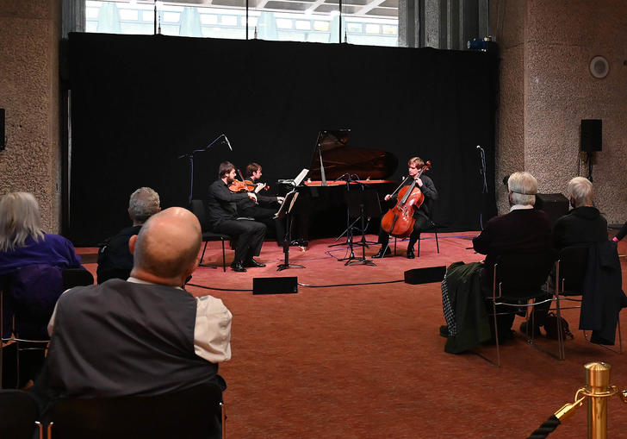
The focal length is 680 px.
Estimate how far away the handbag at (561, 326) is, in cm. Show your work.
Edge pixels: (547, 315), (573, 338)
True size ≈ 23.0 cm
Apparent size = √((573 − 547)² + (338 − 315)²) = 35 px
Distance = focal length × true size / apparent size = 680 × 23.0 / 35 = 446.9 cm
